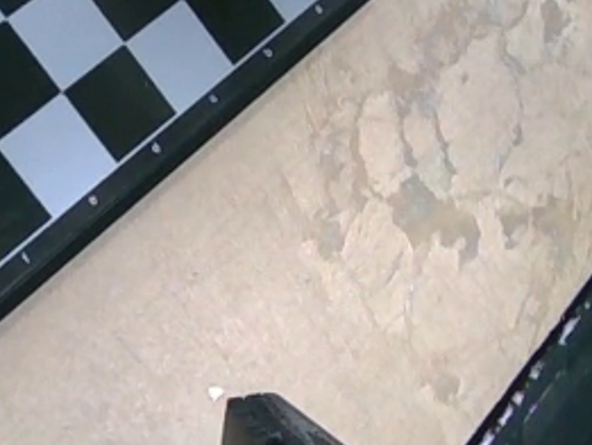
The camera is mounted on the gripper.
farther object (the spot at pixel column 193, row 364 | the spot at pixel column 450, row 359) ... spot at pixel column 450, row 359
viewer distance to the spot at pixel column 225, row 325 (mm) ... 373
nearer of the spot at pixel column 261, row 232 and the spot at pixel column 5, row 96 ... spot at pixel column 5, row 96
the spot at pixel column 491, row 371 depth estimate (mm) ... 441
